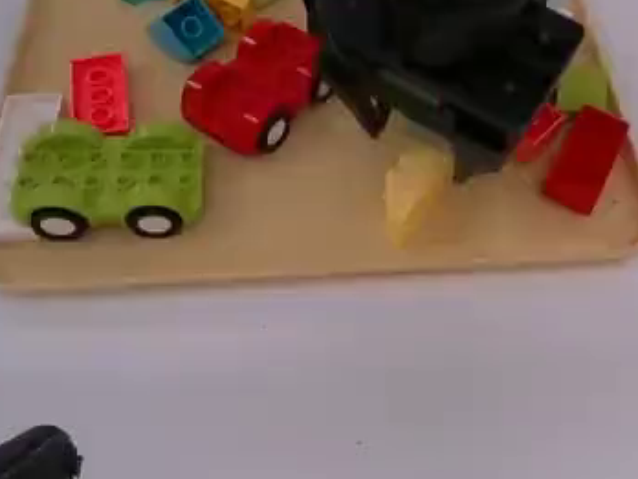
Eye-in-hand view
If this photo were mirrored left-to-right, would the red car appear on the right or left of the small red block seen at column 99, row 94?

left

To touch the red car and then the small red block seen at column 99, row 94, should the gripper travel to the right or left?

left

